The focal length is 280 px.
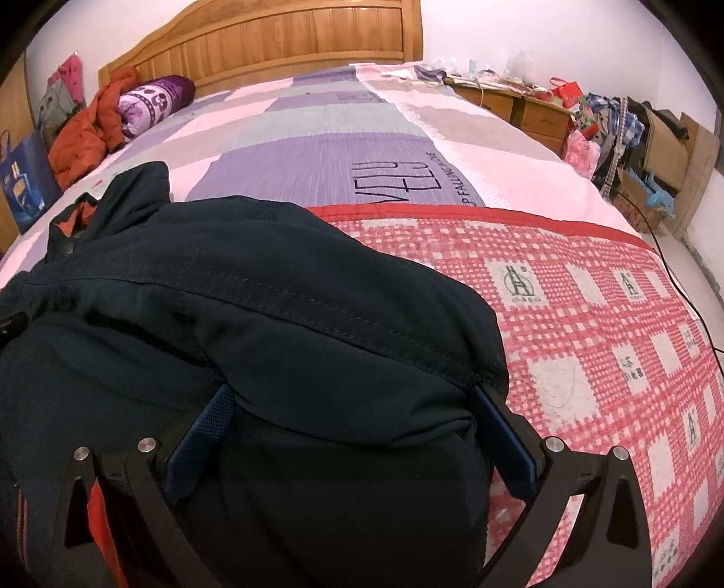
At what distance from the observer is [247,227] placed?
0.364 feet

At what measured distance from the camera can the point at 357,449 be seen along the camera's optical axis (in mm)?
90

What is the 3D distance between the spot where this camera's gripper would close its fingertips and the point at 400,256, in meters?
0.087

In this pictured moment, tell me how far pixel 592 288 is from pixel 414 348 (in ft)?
0.584

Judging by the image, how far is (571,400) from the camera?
105mm

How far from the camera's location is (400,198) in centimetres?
22.6

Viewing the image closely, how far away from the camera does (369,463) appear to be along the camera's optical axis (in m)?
0.086

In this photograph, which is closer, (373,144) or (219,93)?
(373,144)

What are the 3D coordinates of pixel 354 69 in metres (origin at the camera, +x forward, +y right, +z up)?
(1.007, 0.001, 1.167)

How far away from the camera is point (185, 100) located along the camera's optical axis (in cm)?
96.6

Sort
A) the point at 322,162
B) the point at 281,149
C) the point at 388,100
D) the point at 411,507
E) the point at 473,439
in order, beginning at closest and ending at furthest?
the point at 411,507 < the point at 473,439 < the point at 322,162 < the point at 281,149 < the point at 388,100

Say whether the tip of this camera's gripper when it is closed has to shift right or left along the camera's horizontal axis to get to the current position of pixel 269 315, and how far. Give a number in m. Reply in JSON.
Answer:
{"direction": "left", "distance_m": 0.031}

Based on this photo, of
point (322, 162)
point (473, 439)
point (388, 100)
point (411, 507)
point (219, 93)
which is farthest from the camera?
point (219, 93)

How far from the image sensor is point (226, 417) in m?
0.094

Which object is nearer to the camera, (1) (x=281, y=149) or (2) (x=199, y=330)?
(2) (x=199, y=330)

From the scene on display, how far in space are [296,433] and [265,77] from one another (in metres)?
1.653

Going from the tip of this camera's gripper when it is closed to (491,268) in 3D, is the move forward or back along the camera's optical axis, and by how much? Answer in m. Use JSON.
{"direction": "forward", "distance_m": 0.039}

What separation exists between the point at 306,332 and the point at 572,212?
32.9 cm

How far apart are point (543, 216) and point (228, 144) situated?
1.531 feet

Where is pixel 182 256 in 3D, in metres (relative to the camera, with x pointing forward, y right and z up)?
(0.105, -0.076, 0.022)

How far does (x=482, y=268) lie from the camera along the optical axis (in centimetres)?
16.8

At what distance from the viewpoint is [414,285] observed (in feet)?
0.346

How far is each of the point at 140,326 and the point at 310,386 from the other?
0.293 ft

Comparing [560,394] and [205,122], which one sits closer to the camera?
[560,394]

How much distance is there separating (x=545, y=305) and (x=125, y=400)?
0.800ft

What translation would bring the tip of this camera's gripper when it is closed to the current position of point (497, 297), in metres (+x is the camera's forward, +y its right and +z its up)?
(0.022, 0.084, 0.042)

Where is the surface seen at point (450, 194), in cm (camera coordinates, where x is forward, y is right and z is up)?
(23.4, 8.9, 10.4)
